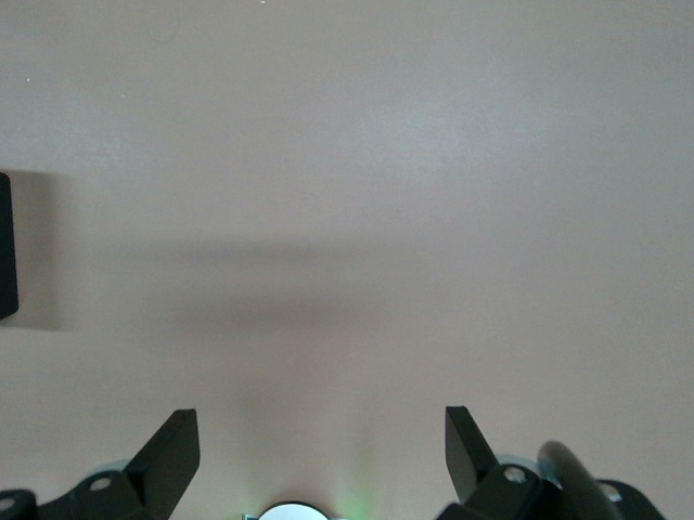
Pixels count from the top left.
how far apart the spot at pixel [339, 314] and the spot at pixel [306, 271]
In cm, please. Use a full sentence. Taking depth into account, the spot at pixel [339, 314] and the spot at pixel [306, 271] are 8.6 centimetres apart.
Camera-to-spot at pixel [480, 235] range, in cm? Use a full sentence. The estimated depth of the spot at pixel [480, 235] from the camera is 62.3 centimetres.
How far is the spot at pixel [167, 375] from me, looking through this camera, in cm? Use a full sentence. In this image, the depth of the spot at pixel [167, 375] is roughly 68.7 centimetres.
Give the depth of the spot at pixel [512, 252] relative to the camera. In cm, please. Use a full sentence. In camera coordinates, the spot at pixel [512, 252] has a depth of 62.5 centimetres.
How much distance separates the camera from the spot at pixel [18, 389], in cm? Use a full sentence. The distance from the camera to the spot at pixel [18, 389] is 70.3 centimetres.
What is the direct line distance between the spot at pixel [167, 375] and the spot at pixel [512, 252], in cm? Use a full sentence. In the real scene, the spot at pixel [167, 375] and the spot at pixel [512, 252] are separated by 58.2 centimetres, point to point.
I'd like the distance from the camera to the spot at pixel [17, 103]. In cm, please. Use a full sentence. The spot at pixel [17, 103] is at a depth of 61.4 centimetres.
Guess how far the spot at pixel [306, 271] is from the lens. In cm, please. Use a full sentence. The camera is separated from the spot at pixel [306, 271] by 64.4 centimetres.
